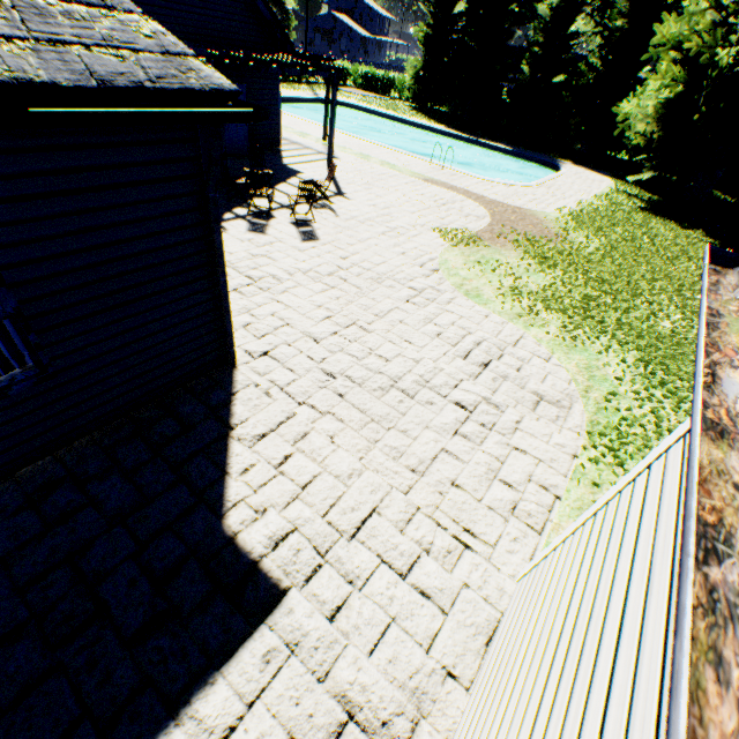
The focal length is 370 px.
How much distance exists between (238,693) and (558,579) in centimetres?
270

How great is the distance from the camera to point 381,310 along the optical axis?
7.54 metres

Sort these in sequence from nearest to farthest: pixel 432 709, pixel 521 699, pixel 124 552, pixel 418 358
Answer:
pixel 521 699 < pixel 432 709 < pixel 124 552 < pixel 418 358

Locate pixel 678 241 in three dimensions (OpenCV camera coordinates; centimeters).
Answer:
(1194, -493, 1429)

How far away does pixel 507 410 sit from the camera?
19.3 ft

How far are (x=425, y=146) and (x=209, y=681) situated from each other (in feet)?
105

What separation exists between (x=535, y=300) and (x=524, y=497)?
5.63 meters

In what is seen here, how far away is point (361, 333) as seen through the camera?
6848 mm

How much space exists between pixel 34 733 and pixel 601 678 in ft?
12.4

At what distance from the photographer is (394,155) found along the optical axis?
60.0 ft

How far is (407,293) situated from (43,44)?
6427mm

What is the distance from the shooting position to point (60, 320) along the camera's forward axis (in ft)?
11.8

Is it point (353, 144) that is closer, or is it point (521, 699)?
point (521, 699)

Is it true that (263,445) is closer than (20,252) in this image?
No

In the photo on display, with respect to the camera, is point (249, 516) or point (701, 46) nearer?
point (249, 516)

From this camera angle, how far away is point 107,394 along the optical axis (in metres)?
4.39

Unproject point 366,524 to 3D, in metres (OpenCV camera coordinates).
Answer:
(-0.03, 1.75, 4.16)

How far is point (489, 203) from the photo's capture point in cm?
1445

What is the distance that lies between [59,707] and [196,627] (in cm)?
97

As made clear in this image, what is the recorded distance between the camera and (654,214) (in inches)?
674

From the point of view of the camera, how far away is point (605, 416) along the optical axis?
6082 millimetres

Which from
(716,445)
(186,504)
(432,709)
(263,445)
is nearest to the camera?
(716,445)

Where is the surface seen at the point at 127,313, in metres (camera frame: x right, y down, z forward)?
(-2.68, -0.62, 4.09)
